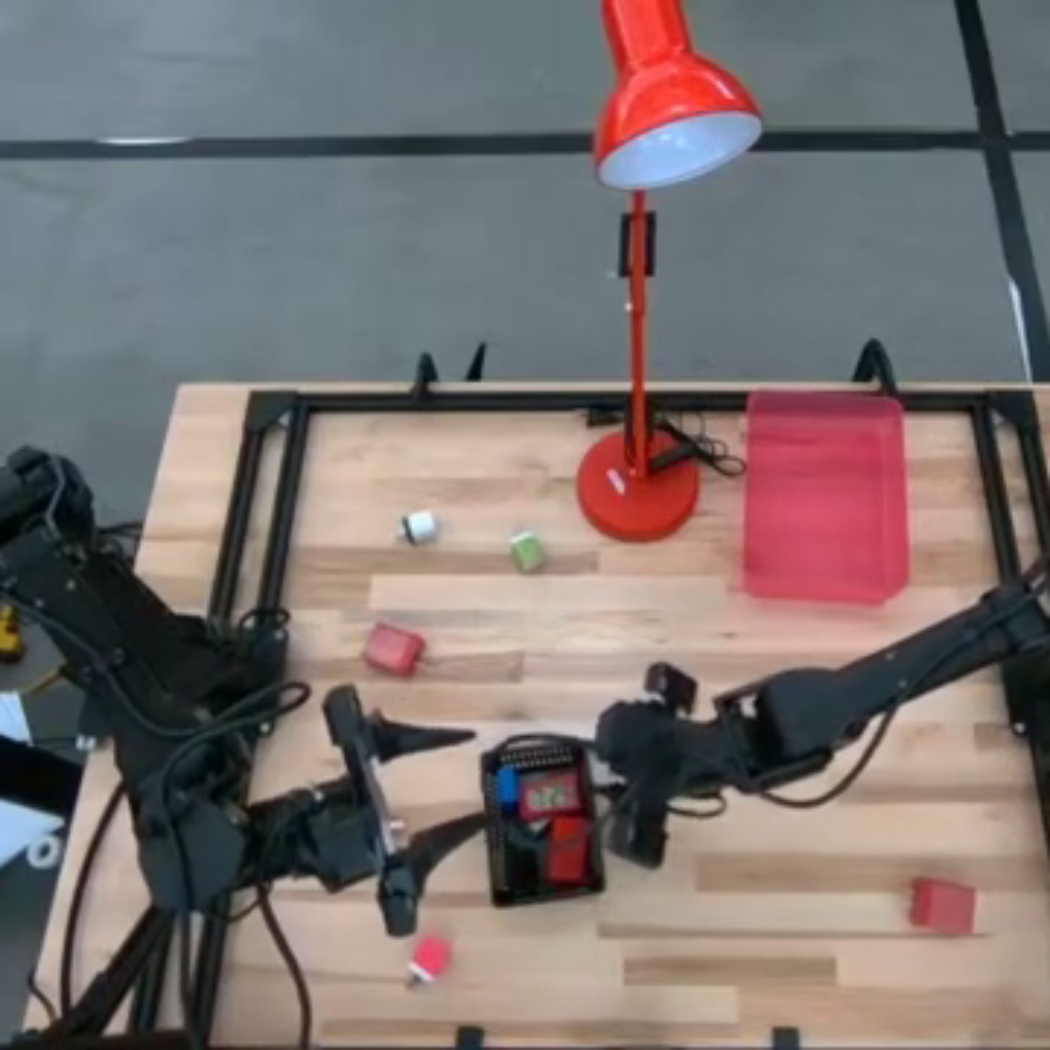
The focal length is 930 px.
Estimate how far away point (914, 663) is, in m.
0.684
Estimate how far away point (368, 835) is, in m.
0.679
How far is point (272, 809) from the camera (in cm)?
64.6
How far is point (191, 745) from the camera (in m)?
0.651
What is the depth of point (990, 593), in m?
0.665
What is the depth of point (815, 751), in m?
0.703
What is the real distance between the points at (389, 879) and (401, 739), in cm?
9.8
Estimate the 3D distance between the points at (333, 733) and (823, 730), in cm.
35.7
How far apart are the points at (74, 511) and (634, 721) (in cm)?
47.0
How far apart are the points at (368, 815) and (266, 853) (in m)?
0.070
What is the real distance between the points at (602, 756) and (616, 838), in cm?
7.4
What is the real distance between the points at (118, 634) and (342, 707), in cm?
17.5
